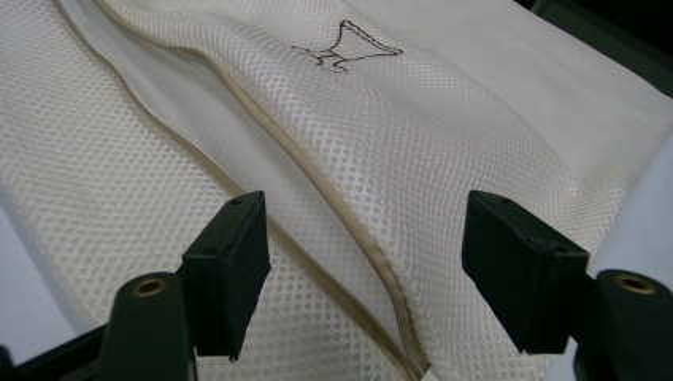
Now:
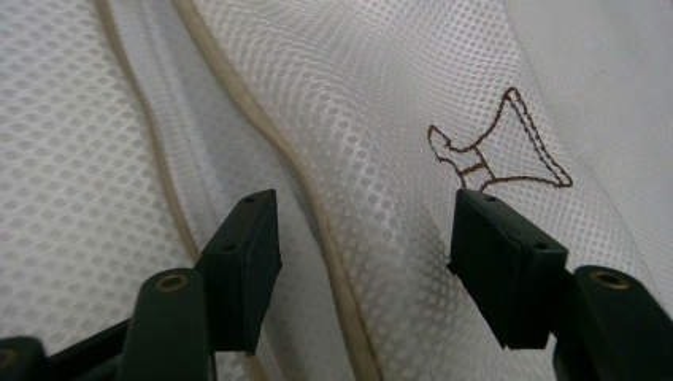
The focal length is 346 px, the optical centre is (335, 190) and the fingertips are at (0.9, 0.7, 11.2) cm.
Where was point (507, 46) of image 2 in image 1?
[334, 4]
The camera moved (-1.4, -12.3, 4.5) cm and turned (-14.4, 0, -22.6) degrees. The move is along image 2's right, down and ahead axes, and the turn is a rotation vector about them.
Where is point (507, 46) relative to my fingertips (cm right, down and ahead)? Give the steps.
In image 1: (334, 4)
Lens distortion: small
Without the rotation = (334, 4) rotated by (14.4, 0, 22.6) degrees = (438, -108)
Shift in y = -108 - 46 = -154 px
Pixels from centre = -108 - 190 = -298 px
Depth = (focal length * move down - pixels from centre * move ahead) / shift = (346 * (-12.3) - (-298) * 4.5) / (-154) = (-4255.8 - (-1341)) / (-154) = -2914.8 / (-154) = 18.9 cm
Right of the camera = (x - centre x) * depth / focal length = (507 - 335) * 18.9 / 346 = 9.4 cm
Down from the camera = (y - centre y) * depth / focal length = (46 - 190) * 18.9 / 346 = -7.9 cm
From the fingertips = (right, down, depth) - fingertips = (9.4, -7.9, 18.9) - (0.9, 0.7, 11.2) = (8.5, -8.6, 7.7) cm
Between the fingers? no
